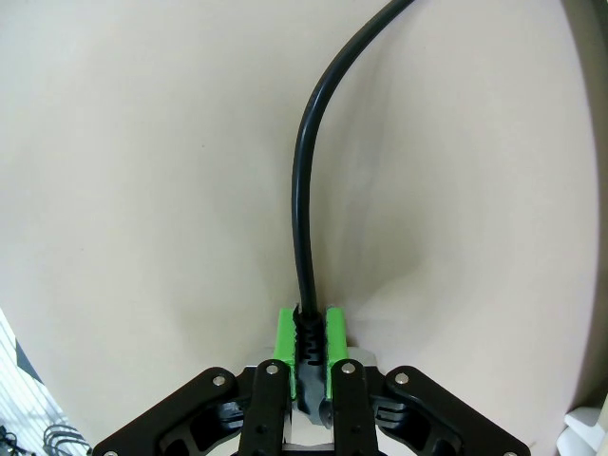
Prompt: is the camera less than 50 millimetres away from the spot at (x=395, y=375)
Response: No.

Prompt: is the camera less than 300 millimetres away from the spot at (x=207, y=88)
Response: Yes.

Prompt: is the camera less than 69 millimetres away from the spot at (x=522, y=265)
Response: No.

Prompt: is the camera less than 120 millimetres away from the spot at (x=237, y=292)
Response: No.

